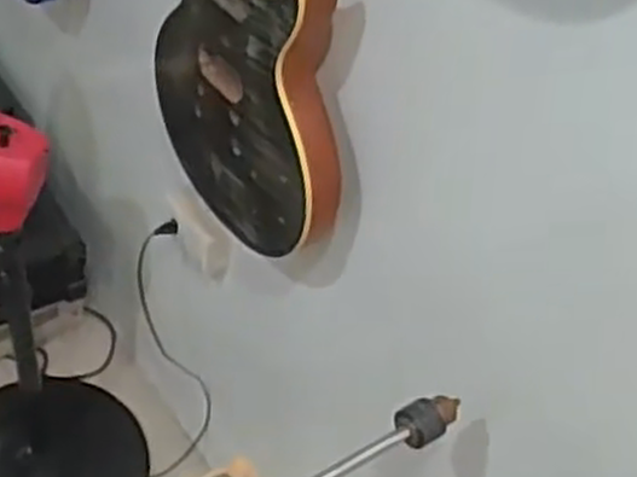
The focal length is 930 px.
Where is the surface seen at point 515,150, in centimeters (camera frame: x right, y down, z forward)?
(19.6, -8.9, 96.2)

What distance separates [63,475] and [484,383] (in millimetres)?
997

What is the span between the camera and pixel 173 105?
1169 millimetres

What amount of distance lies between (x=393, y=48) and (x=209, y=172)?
300mm

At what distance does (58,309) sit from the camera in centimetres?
192.0

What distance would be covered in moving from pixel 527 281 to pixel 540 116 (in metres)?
0.175

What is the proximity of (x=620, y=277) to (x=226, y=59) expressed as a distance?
45.6 cm

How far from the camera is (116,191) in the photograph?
5.808 feet

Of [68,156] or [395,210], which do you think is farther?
[68,156]

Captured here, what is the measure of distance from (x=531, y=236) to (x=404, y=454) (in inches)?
14.47

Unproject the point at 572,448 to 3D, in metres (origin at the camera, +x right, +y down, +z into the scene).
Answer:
(0.258, 0.216, 0.997)

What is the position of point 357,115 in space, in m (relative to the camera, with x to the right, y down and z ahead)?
(0.042, -0.137, 1.040)

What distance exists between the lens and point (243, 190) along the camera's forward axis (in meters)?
1.097

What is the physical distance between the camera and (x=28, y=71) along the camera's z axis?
5.946ft

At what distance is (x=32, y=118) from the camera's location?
1.877m

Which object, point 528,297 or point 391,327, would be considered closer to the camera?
point 528,297

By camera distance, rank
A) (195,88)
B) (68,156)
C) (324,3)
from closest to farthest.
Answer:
(324,3)
(195,88)
(68,156)

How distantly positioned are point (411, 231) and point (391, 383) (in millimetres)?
212

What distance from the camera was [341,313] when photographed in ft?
3.965

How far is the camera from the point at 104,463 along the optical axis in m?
1.765

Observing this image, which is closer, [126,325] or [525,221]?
[525,221]

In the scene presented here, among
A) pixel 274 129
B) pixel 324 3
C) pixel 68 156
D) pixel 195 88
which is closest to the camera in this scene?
pixel 324 3

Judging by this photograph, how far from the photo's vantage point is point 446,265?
3.459 ft
